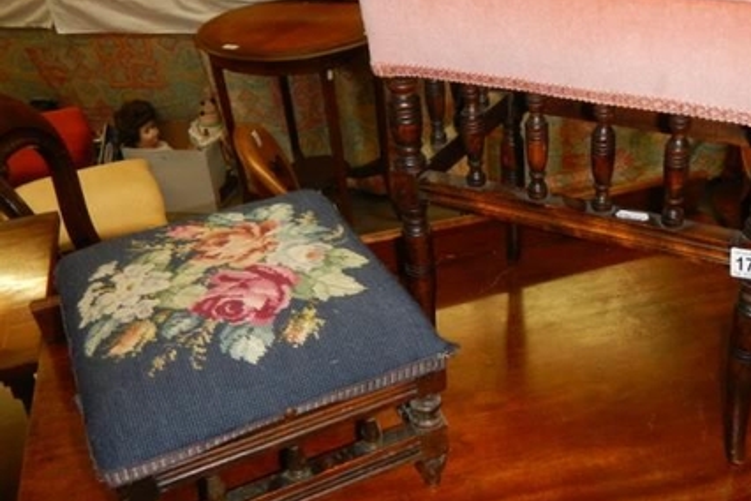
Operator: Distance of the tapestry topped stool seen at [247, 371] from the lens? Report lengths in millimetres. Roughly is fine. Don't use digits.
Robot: One thousand one hundred four millimetres.
